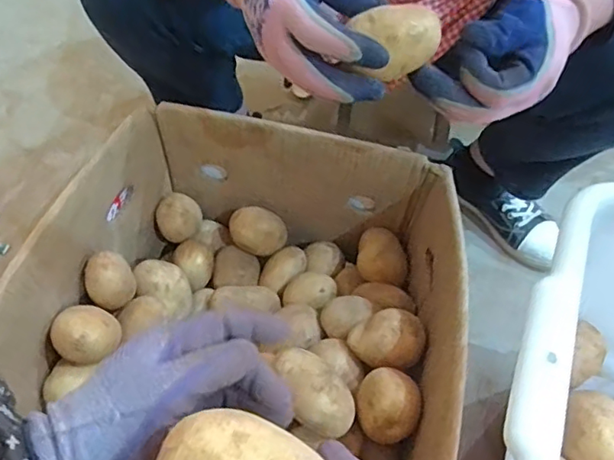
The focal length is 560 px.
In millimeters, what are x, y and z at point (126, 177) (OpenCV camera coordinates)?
(-187, -55, 584)

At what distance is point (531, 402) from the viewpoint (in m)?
0.355

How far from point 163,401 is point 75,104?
3.225 ft

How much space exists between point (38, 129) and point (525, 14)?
0.938 m

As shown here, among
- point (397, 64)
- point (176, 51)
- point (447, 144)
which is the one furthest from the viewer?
point (447, 144)

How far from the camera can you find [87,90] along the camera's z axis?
1.144 metres

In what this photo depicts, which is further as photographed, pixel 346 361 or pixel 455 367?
pixel 346 361

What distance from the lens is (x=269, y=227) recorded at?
0.648m

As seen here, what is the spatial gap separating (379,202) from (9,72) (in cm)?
91.1

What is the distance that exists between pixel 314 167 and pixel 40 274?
283 millimetres

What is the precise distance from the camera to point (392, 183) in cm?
58.9

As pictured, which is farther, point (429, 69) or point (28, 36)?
point (28, 36)

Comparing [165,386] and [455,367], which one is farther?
[455,367]

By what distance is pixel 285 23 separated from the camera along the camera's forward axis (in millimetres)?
372

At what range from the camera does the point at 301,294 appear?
0.630 meters

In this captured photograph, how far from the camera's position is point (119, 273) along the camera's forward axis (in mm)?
547

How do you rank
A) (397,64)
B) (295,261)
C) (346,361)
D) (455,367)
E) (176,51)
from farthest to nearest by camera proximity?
(295,261)
(176,51)
(346,361)
(455,367)
(397,64)

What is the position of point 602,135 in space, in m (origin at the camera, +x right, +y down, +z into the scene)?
(0.308, -0.099, 0.588)

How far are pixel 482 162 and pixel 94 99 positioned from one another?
2.545 ft

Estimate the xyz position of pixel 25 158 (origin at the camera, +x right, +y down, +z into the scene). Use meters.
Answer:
(-0.510, -0.130, 1.023)

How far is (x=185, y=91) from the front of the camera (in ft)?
2.154

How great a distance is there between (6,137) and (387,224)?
77.2 centimetres

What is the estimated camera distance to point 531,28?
15.84 inches
